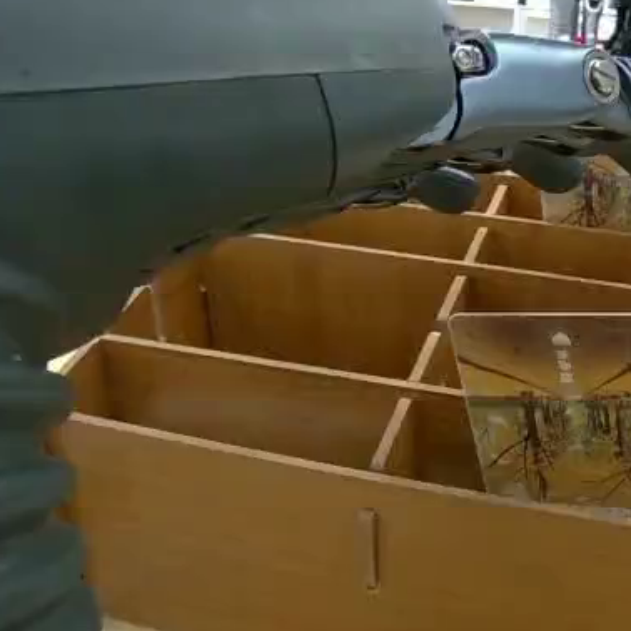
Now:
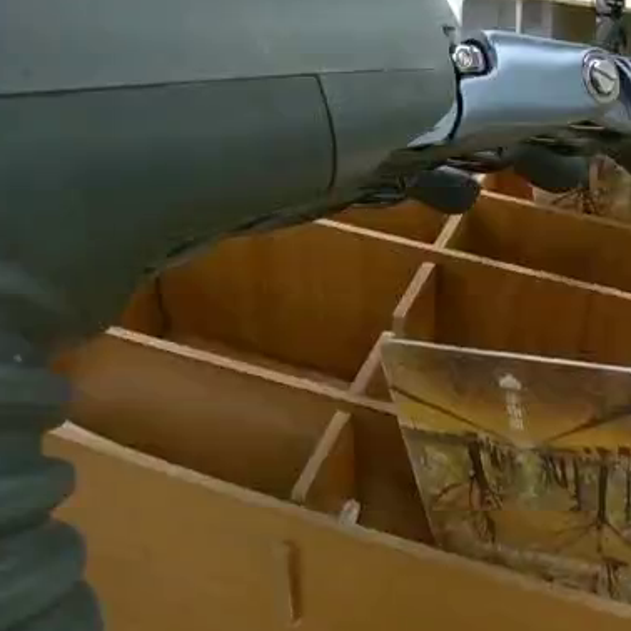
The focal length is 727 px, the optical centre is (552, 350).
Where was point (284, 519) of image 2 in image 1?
[366, 486]
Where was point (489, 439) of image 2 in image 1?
[542, 396]
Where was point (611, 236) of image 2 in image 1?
[614, 243]
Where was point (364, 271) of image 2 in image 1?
[403, 291]
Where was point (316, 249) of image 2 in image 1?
[357, 274]
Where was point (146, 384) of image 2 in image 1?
[220, 396]
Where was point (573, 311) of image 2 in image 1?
[589, 305]
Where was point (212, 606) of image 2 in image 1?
[294, 587]
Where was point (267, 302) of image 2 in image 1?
[312, 328]
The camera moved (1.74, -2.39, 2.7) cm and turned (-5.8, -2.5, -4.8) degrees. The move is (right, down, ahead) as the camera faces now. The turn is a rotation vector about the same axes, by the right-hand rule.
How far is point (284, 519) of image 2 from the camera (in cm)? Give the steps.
In image 1: (366, 486)
Lens distortion: small
With the camera's turn undone = (366, 486) rotated by (5.8, 2.5, 4.8) degrees = (394, 396)
Parallax in y = 396 - 519 = -123 px
Pixels from centre = 396 - 350 = 46 px
Depth = (focal length · move down - pixels from centre · move ahead) / parallax = (727 · (-2.39) - 46 · 2.7) / (-123) = (-1737.53 - 124.2) / (-123) = -1861.73 / (-123) = 15.1 cm
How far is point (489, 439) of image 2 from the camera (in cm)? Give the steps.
In image 1: (542, 396)
Lens distortion: small
With the camera's turn undone = (542, 396) rotated by (5.8, 2.5, 4.8) degrees = (573, 323)
Parallax in y = 323 - 439 = -116 px
Pixels from centre = 323 - 350 = -27 px
Depth = (focal length · move down - pixels from centre · move ahead) / parallax = (727 · (-2.39) - (-27) · 2.7) / (-116) = (-1737.53 - (-72.9)) / (-116) = -1664.63 / (-116) = 14.4 cm
